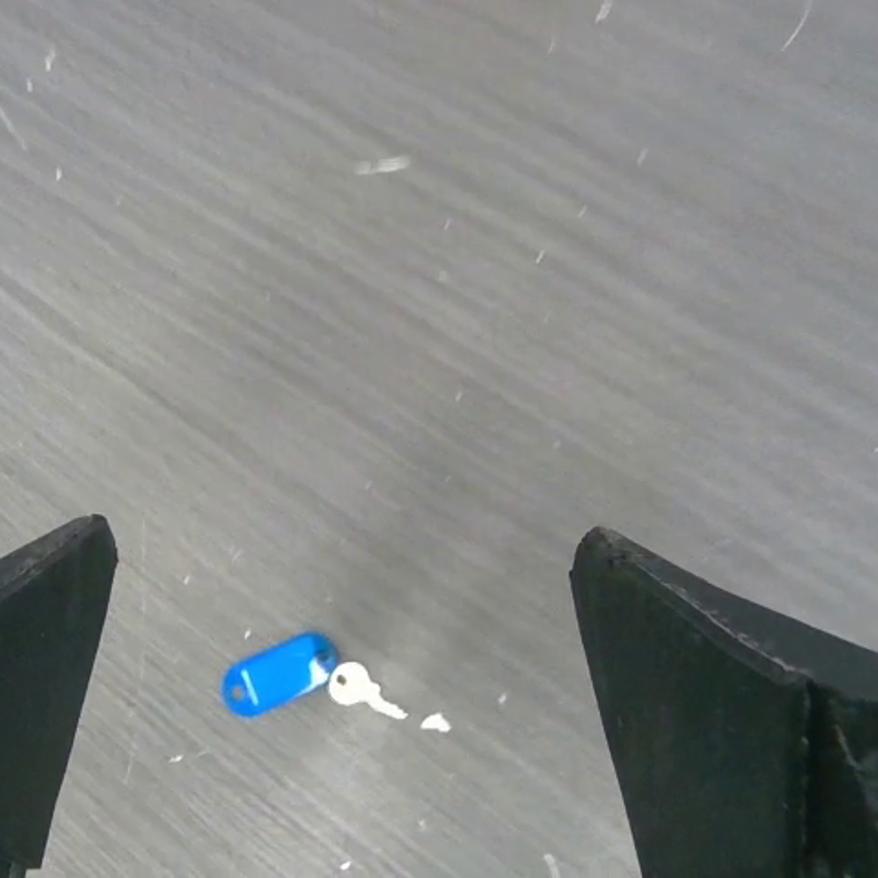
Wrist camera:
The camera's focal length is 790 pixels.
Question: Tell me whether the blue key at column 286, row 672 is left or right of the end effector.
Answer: left

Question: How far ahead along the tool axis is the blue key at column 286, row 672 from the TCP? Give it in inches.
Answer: 2.0

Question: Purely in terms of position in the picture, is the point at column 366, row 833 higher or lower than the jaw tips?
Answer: lower

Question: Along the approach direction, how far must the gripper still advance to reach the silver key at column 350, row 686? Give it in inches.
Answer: 1.8

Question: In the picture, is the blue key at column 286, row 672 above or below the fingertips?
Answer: below

